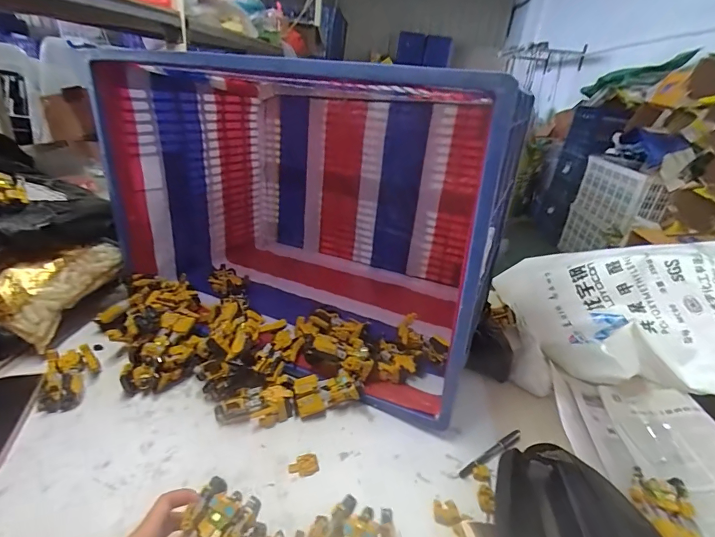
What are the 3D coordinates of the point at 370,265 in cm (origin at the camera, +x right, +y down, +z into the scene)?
(3.3, -0.8, 95.5)

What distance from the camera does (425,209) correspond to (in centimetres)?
84.3

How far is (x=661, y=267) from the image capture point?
671 mm

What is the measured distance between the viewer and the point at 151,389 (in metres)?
0.57

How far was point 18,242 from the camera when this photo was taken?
1.768 feet

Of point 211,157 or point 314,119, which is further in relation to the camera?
point 314,119

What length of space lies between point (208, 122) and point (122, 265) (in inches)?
12.42

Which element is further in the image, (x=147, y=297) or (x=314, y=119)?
(x=314, y=119)

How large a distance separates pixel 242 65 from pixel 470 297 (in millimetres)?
389

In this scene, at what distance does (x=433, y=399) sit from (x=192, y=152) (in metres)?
0.63

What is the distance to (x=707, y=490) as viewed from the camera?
529 millimetres

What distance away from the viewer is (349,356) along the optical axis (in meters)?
0.60

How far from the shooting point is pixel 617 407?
67.3cm

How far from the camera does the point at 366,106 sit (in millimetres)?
800

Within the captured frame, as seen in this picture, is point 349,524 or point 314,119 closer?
point 349,524

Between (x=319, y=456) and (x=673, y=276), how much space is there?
648 millimetres

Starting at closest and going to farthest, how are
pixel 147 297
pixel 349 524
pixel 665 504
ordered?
pixel 349 524 → pixel 665 504 → pixel 147 297

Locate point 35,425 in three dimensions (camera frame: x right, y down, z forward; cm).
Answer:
(-41.1, 20.0, 49.1)

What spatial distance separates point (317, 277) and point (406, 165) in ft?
1.13

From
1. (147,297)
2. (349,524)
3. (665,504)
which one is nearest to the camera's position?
(349,524)

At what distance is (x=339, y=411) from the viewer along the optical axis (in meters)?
0.59

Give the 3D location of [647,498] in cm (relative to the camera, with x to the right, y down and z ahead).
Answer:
(37.3, 29.5, 49.5)

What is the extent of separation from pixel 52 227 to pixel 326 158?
53.8 cm
